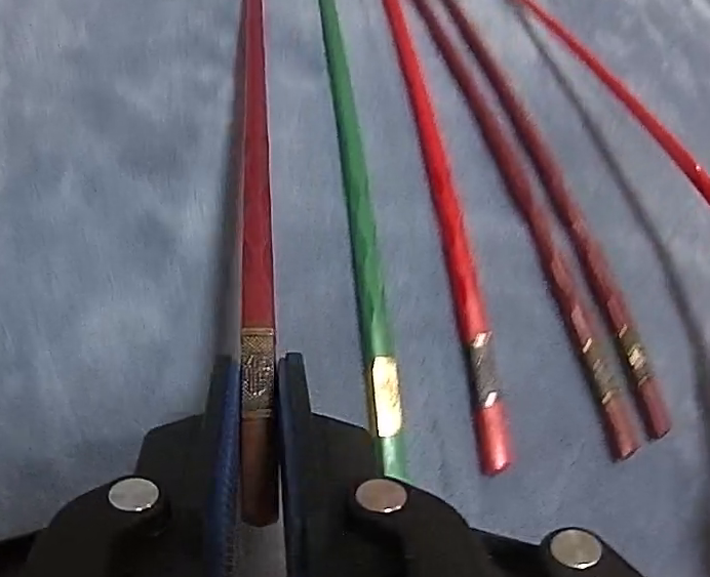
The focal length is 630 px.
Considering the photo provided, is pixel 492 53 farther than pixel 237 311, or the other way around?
pixel 492 53

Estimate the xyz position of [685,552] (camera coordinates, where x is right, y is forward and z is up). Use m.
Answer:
(0.115, 0.181, -0.092)

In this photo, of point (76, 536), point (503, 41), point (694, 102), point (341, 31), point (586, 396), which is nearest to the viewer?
point (76, 536)

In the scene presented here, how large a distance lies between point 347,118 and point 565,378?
0.112 metres

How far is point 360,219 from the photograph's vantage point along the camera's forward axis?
0.635 feet

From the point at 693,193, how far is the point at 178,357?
22.1 centimetres

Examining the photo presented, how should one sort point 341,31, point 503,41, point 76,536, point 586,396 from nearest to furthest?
point 76,536
point 586,396
point 341,31
point 503,41

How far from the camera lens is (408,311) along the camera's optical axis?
0.189m

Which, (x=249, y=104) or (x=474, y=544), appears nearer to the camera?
(x=474, y=544)

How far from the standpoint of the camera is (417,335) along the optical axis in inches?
7.34

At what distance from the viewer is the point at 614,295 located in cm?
20.8

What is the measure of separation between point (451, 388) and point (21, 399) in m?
0.120

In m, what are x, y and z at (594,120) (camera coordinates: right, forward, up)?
(0.103, 0.247, 0.067)

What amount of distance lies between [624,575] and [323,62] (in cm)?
19.6

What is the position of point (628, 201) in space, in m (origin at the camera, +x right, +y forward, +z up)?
(0.110, 0.233, 0.031)

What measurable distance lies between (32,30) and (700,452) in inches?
11.00

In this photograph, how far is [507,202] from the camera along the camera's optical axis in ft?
0.705

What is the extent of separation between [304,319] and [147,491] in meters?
0.104

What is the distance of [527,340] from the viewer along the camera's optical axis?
0.196 m

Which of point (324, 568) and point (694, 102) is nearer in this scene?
point (324, 568)

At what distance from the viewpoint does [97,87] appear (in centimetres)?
18.4

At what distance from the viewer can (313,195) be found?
0.194m

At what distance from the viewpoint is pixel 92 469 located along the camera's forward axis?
0.147 metres
